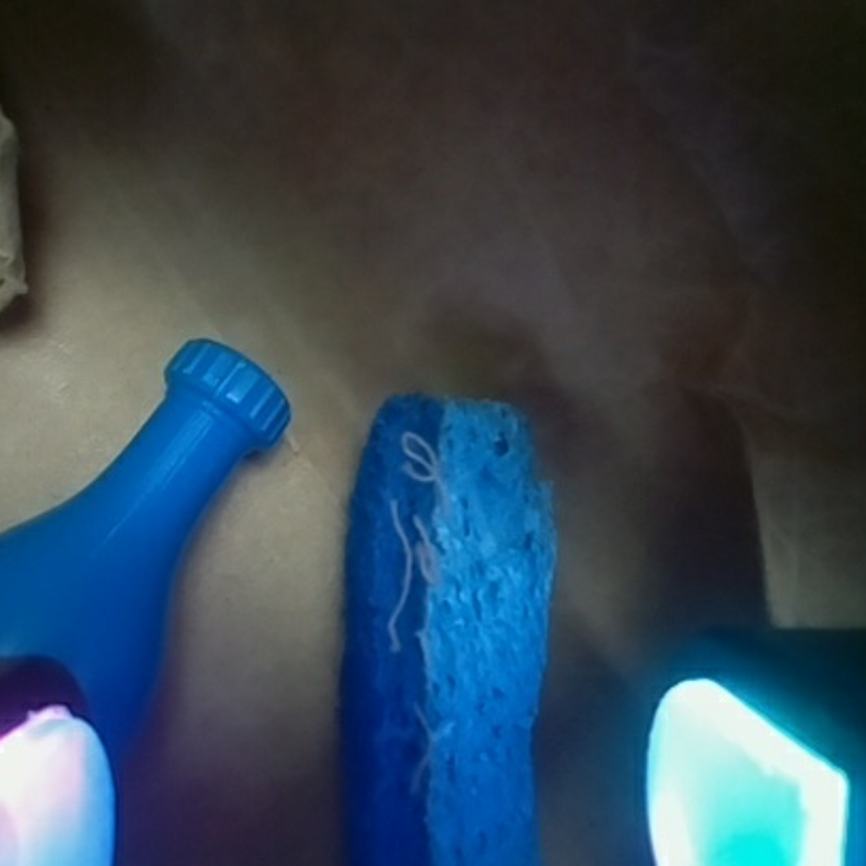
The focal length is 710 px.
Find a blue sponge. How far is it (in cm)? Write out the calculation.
Location: (452, 543)
Edge pixels: (344, 673), (539, 680)
Apparent span = √((539 − 344)² + (680 − 673)²) = 195 px
Actual span ≈ 2.4 cm
Distance from the camera = focal length × actual span / apparent span = 710 × 2.4 / 195 = 8.7 cm
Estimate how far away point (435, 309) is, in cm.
10.4
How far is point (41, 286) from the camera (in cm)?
10.1
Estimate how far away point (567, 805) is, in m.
0.105
